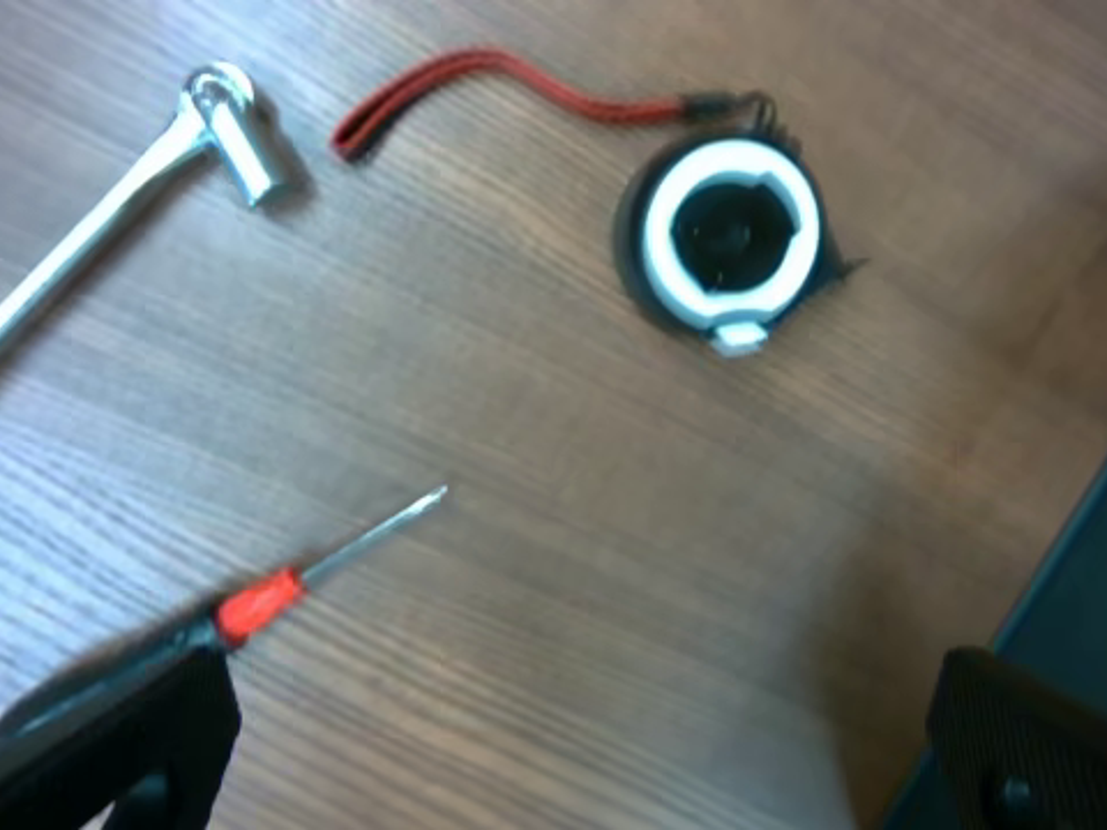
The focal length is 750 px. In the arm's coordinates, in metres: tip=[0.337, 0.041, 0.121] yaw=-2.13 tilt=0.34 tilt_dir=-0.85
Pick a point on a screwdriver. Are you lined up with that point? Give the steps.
Screwdriver: pixel (231, 619)
Spot straight below the gripper: (541, 468)
Error right in the image ≈ -0.089 m
Error up in the image ≈ -0.039 m
Image right, in the arm's axes = (cos(yaw), sin(yaw)) = (cos(-2.13), sin(-2.13)) = (-0.531, -0.848)
Image up, in the arm's axes = (-sin(yaw), cos(yaw)) = (0.848, -0.531)
Move = error right * image right + error up * image up = -0.089 * (-0.531, -0.848) + (-0.039) * (0.848, -0.531) = (0.014, 0.096) m
New position = tip + move = (0.337, 0.041) + (0.014, 0.096) = (0.351, 0.137) m
Length of the move = sqrt(0.014^2 + 0.096^2) = 0.097 m
Lined up (within 0.02 m)? 0.097 >= 0.02, so no
